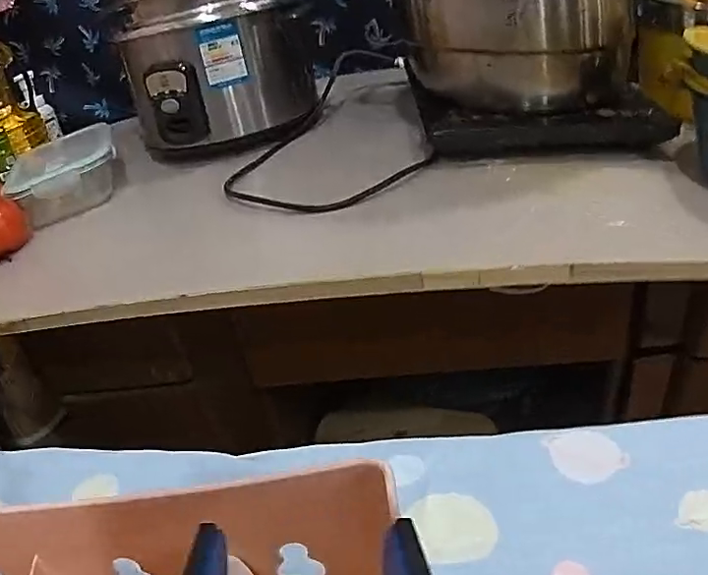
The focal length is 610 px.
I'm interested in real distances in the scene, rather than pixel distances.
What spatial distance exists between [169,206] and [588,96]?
1.545ft

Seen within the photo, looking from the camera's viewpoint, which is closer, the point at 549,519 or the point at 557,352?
the point at 549,519

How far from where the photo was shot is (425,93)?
691 millimetres

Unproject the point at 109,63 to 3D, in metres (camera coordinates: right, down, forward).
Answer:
(-0.429, -0.425, 0.998)

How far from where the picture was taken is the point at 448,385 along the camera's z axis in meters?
0.96

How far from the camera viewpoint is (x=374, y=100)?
34.10 inches

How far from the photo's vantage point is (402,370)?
64.8cm

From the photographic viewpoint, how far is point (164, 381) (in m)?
0.70

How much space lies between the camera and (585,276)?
44.8 cm

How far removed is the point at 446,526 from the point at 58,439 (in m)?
0.66

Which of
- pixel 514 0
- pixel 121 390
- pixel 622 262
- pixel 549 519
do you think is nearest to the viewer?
pixel 549 519

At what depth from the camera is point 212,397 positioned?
2.339ft

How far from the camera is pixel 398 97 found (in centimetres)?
86.1

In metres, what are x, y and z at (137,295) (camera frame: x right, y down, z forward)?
(-0.183, 0.003, 0.497)

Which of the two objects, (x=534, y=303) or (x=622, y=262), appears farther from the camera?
(x=534, y=303)

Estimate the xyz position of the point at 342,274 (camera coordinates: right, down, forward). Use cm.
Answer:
(-0.9, -1.0, 47.1)

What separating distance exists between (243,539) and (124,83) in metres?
1.05

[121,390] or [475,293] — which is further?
[121,390]

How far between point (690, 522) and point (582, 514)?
0.06 meters

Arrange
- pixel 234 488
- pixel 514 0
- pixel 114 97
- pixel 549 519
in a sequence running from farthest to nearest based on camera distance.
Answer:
pixel 114 97
pixel 514 0
pixel 549 519
pixel 234 488

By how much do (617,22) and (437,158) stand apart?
25.5 cm

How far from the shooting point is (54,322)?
0.51 m

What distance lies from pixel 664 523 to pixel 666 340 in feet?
1.36
